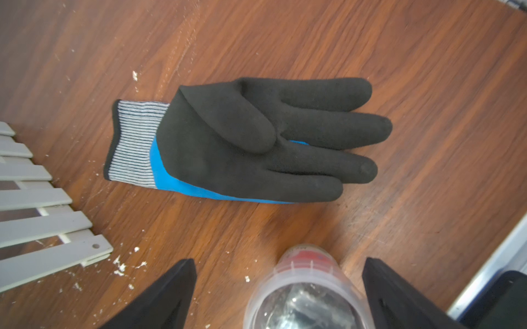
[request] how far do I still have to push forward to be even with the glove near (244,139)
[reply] Approximately 3.2 inches
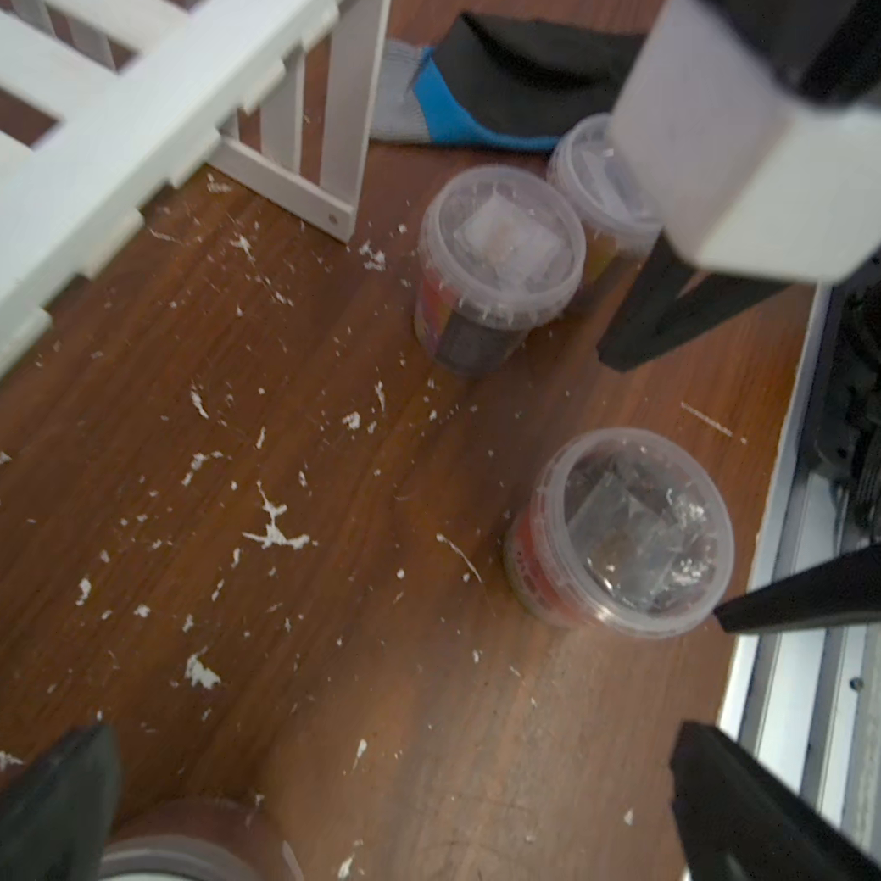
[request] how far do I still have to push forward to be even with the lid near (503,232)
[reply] Approximately 7.6 inches
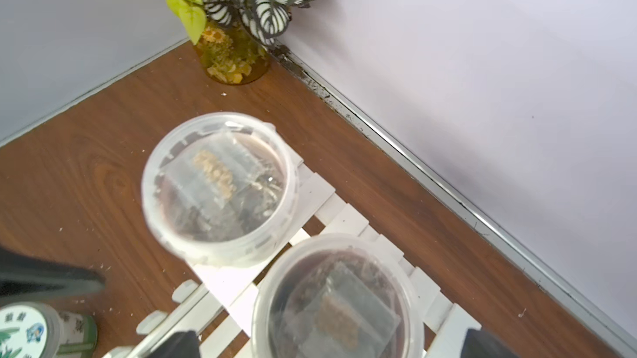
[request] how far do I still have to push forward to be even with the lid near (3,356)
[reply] Approximately 5.3 inches
